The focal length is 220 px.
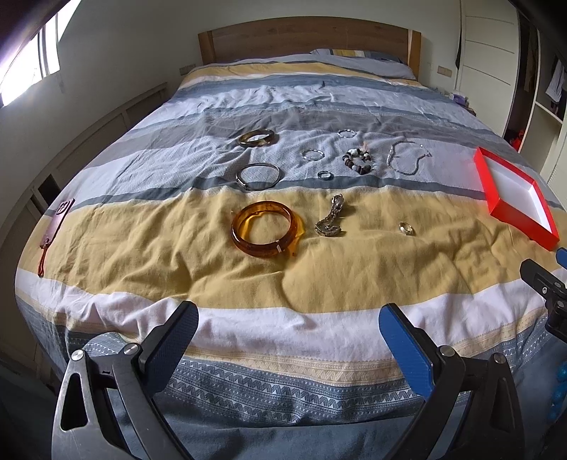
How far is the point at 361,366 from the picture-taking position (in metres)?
0.14

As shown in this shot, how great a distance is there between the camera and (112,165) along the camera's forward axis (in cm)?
42.6

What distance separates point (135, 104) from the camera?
3.831 ft

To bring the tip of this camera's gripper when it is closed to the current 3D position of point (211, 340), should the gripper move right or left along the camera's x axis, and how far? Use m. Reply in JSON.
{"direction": "left", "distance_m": 0.068}

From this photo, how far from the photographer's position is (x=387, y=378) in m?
0.13

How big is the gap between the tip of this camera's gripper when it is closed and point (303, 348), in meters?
0.06

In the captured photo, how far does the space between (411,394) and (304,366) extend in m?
0.09

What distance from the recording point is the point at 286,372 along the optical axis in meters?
0.15

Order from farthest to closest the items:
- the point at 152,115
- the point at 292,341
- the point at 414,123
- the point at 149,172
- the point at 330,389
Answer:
1. the point at 152,115
2. the point at 414,123
3. the point at 149,172
4. the point at 292,341
5. the point at 330,389

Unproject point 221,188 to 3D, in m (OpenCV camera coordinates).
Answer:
(-0.095, -0.075, 0.296)

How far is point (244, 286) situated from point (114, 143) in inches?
32.38

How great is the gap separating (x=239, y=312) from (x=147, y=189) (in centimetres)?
29.1

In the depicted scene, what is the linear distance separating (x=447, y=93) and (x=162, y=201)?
2416mm

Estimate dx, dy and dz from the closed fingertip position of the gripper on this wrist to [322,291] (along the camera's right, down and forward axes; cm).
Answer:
(3.1, 1.1, 6.2)

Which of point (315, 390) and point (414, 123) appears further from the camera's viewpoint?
point (414, 123)

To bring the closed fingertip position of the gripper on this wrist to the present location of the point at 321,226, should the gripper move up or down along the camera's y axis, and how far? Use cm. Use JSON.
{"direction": "up", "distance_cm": 5.2}

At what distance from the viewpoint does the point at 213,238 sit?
9.48 inches

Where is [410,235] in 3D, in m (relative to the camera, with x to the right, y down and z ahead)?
(0.146, -0.007, 0.231)

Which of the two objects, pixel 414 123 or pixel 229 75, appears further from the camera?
pixel 229 75

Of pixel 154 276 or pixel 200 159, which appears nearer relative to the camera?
pixel 154 276

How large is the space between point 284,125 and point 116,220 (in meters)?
0.39

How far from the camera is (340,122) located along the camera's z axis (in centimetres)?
45.2

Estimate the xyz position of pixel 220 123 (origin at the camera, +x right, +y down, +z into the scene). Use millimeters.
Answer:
(-175, -305, 489)

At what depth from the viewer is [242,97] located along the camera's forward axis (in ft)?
2.27

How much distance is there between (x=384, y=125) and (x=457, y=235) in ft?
1.20

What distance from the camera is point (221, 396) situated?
134 millimetres

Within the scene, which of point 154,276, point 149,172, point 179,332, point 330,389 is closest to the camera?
point 179,332
